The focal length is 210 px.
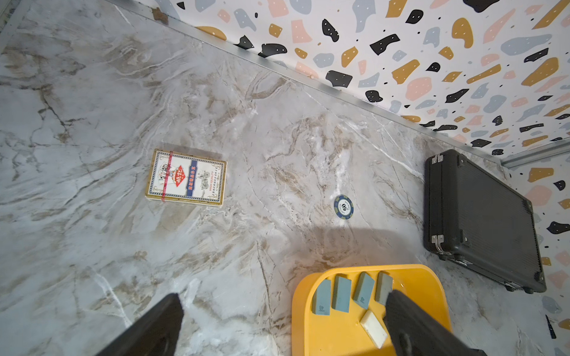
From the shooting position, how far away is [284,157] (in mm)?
344

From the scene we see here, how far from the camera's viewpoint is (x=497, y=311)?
0.447 metres

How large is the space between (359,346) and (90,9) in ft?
1.944

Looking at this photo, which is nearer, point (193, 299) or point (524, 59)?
point (193, 299)

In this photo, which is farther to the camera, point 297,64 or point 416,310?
point 297,64

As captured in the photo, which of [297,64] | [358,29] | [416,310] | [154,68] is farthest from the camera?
[297,64]

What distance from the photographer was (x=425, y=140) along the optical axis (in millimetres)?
510

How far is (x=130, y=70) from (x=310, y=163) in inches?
11.48

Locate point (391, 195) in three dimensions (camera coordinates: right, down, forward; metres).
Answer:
(0.216, 0.035, 0.415)

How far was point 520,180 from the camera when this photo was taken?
649mm

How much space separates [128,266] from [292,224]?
209mm

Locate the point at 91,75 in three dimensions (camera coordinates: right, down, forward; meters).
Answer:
(-0.248, -0.124, 0.269)

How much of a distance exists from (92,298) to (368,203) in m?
0.408

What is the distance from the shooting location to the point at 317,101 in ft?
1.340

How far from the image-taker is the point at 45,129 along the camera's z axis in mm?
235

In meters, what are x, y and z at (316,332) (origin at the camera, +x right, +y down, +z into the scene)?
(0.045, 0.204, 0.282)

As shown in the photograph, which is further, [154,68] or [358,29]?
[358,29]

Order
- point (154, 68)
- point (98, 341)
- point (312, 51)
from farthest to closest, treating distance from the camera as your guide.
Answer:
1. point (312, 51)
2. point (154, 68)
3. point (98, 341)

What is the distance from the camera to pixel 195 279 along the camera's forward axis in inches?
9.79

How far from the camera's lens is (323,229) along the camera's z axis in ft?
1.098

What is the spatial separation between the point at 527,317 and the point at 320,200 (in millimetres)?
607

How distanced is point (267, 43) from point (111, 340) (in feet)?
1.484

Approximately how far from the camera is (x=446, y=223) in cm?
38.4
